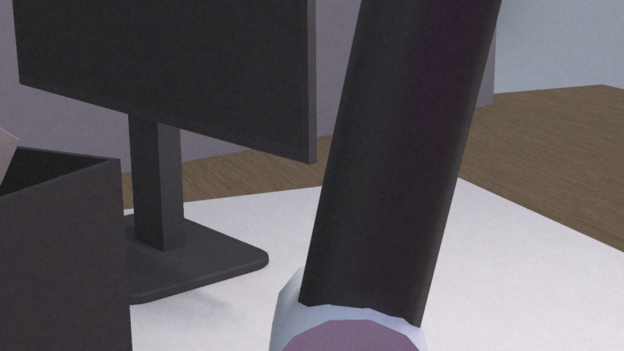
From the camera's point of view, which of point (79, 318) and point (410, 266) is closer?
point (410, 266)

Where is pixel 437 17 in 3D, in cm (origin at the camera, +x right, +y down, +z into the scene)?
(3.8, -4.8, 28.9)

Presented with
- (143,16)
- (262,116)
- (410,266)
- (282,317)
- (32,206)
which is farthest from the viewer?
(143,16)

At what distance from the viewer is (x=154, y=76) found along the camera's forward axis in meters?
0.860

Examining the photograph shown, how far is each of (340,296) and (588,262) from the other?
65.5 centimetres

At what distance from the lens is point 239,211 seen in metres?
1.090

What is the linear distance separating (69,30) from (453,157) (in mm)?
745

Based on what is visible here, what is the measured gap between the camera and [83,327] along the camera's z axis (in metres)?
0.610

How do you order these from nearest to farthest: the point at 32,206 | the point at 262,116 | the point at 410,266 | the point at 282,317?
the point at 410,266 < the point at 282,317 < the point at 32,206 < the point at 262,116

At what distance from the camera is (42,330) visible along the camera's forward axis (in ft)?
1.885

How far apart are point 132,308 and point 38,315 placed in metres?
0.245

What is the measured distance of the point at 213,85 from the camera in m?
0.790

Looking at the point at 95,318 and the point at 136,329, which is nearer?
the point at 95,318

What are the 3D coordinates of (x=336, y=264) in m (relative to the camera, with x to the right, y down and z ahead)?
(0.008, 0.030, 0.314)

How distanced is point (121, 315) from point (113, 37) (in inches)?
13.89

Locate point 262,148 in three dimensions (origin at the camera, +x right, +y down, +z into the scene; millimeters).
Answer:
(-39, -21, 752)

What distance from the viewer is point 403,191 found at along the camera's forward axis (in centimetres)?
30.3

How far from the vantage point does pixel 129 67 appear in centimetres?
89.2

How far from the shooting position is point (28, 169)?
0.658 m

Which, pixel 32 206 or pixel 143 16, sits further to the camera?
pixel 143 16

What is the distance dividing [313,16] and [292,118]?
0.263 feet

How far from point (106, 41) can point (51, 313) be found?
403 millimetres

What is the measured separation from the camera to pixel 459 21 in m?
0.290
